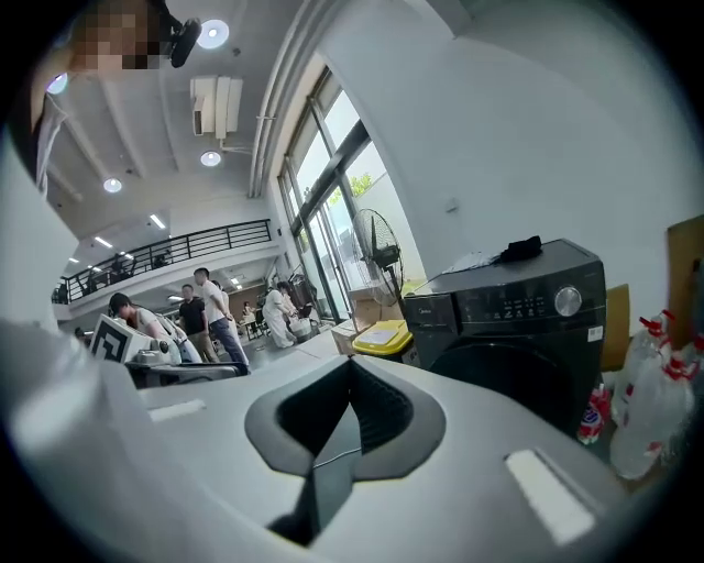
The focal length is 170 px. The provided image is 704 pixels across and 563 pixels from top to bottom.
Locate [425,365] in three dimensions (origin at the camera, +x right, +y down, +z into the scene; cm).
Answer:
(28.3, 35.1, 56.7)

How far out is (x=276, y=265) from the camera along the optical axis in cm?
545.9

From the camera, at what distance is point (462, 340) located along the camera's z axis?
42.5 cm

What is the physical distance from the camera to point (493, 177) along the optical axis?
2.437 ft

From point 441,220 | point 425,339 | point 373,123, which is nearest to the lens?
point 425,339

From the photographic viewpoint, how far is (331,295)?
11.584 feet

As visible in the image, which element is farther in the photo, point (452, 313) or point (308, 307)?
point (308, 307)

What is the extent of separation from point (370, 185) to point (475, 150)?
1.389 meters

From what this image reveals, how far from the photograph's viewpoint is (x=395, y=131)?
1145mm

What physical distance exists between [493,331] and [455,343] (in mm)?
129

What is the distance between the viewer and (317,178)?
2677 mm

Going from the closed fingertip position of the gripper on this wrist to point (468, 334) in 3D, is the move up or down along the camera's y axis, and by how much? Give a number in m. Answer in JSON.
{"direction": "down", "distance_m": 0.119}

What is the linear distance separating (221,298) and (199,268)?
64.2 cm

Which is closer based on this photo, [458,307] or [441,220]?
[458,307]

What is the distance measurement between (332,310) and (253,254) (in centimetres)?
325.5

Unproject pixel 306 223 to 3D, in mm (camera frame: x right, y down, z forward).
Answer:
(-1026, -1156, 3563)

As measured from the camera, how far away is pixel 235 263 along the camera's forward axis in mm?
4408

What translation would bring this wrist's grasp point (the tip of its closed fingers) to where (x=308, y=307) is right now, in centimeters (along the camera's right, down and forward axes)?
(-108.2, 74.9, 392.8)

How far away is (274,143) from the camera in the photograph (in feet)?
10.747

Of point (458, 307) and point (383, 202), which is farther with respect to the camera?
point (383, 202)

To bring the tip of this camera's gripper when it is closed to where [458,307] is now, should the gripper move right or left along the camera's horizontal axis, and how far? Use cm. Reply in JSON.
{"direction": "right", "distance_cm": 30.9}

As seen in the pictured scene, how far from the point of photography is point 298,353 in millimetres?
2621

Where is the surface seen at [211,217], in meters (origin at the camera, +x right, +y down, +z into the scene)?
(-4.326, -1.794, 4.071)

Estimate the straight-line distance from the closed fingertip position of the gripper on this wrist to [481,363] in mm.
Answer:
492

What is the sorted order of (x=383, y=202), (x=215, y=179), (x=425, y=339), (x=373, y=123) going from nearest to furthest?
(x=425, y=339)
(x=373, y=123)
(x=383, y=202)
(x=215, y=179)

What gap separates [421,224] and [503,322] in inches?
42.82

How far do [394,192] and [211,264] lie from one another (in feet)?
16.729
